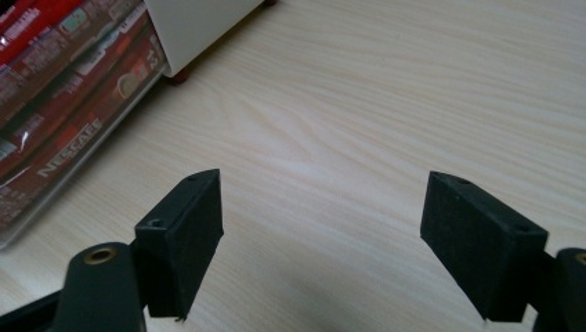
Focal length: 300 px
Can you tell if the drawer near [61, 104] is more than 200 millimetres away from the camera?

no

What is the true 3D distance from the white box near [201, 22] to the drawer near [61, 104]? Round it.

10 centimetres

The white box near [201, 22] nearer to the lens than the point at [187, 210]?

no

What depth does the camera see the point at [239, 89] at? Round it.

22 centimetres

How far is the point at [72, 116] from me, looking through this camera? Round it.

15 centimetres

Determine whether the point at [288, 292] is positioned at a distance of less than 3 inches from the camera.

no

